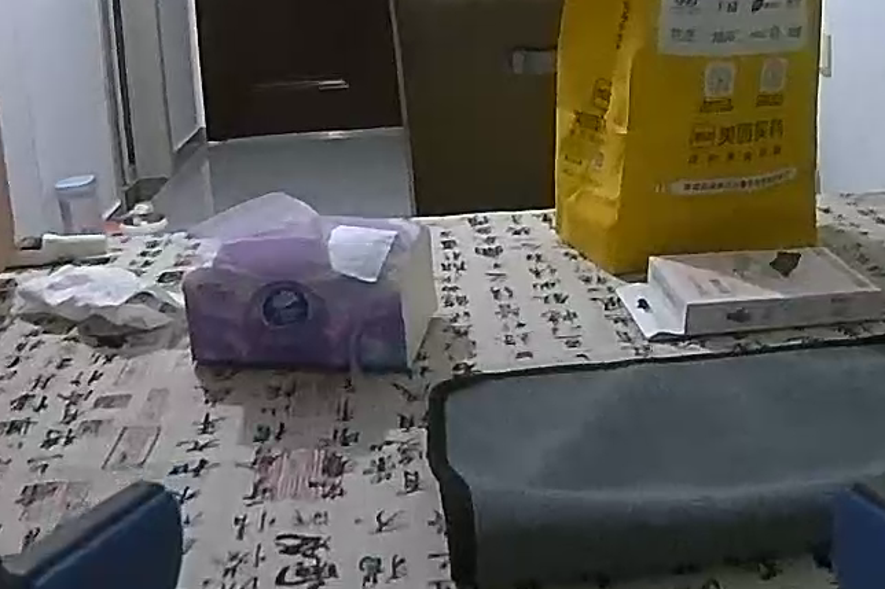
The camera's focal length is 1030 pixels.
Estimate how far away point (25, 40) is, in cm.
269.6
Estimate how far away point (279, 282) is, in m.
0.568
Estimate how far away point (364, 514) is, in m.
0.437
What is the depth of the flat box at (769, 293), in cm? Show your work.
True span ≈ 15.0 cm
Opposite edges: (648, 299), (881, 288)
Apparent span = sqrt((881 - 648)^2 + (299 - 288)^2) = 233 px
Distance = focal length * true span / apparent span = 1030 * 15.0 / 233 = 66.3 cm
